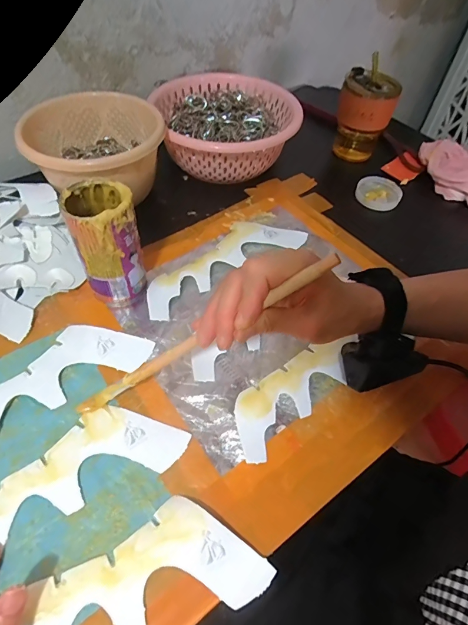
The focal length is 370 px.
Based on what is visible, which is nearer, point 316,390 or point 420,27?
point 316,390

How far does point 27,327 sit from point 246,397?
24.2cm

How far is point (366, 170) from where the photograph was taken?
56.2cm

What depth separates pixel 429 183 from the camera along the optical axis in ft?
1.73

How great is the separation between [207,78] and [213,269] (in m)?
0.34

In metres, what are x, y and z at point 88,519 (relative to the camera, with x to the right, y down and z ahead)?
(-0.114, 0.162, 0.286)

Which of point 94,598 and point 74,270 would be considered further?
point 74,270

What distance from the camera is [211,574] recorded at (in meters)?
0.27

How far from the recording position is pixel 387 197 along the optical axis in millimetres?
515

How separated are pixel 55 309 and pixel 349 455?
0.34 meters

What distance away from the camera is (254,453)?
0.32m

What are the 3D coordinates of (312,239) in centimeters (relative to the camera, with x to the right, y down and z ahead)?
(10.3, -9.5, 47.5)

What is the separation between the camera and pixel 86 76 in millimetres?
505

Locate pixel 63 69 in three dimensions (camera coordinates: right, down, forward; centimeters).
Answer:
(-22.7, -32.4, 48.6)

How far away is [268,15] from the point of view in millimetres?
567

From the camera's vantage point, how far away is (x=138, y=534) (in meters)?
0.28

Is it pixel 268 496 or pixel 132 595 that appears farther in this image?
pixel 268 496

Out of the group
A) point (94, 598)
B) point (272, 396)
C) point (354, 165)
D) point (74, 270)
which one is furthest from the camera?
point (354, 165)

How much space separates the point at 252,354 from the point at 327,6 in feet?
1.99

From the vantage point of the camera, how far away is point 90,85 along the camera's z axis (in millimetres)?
515

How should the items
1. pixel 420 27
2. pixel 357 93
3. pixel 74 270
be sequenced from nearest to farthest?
pixel 74 270
pixel 357 93
pixel 420 27

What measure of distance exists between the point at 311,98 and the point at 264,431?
606 millimetres
